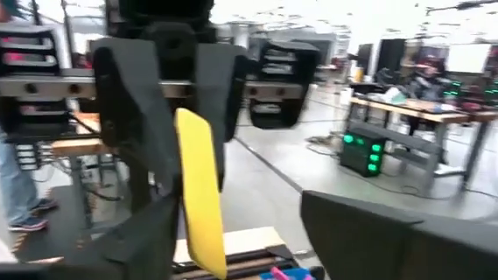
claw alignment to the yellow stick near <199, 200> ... 16 millimetres left and 5 millimetres up
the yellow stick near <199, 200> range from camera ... 101 millimetres
